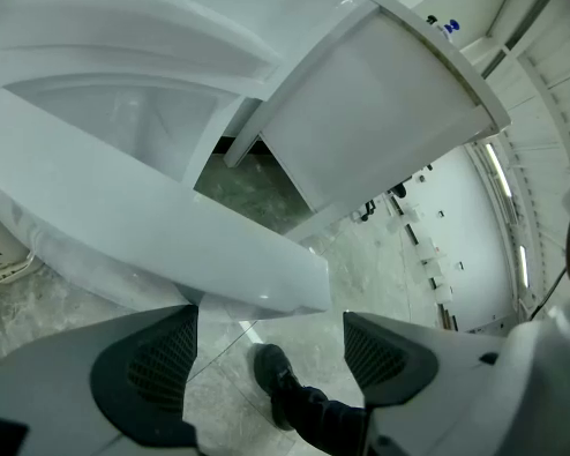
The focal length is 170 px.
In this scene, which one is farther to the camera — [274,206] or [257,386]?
[274,206]

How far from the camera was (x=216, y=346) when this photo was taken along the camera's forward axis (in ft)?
1.21

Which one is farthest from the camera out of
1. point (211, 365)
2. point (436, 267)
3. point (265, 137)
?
point (436, 267)

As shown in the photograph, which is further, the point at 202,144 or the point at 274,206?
the point at 274,206

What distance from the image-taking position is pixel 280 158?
590mm

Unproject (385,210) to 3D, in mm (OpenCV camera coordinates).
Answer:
(1960, -342, 3148)

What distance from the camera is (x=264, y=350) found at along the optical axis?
0.41 metres

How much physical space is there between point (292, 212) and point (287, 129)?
40.7 cm

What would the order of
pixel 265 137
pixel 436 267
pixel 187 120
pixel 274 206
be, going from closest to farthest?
pixel 187 120 < pixel 265 137 < pixel 274 206 < pixel 436 267

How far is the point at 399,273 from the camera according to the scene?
187.9 cm

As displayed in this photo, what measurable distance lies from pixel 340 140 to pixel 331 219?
23.8 centimetres

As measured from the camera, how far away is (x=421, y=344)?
0.136ft

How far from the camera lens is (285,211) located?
0.82 metres

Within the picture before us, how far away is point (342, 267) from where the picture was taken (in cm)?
95.0

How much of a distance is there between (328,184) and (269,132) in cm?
28.2

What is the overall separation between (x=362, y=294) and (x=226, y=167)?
1.02m

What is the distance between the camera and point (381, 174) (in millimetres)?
420

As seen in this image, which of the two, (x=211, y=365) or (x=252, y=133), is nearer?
(x=211, y=365)

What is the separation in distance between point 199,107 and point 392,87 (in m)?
0.46

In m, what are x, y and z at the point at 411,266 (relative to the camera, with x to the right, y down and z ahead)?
(2.299, 0.675, 2.766)

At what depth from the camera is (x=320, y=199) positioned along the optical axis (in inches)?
22.01

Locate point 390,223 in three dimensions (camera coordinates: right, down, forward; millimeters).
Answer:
(1872, -89, 2857)

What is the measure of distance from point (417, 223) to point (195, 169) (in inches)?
223.93
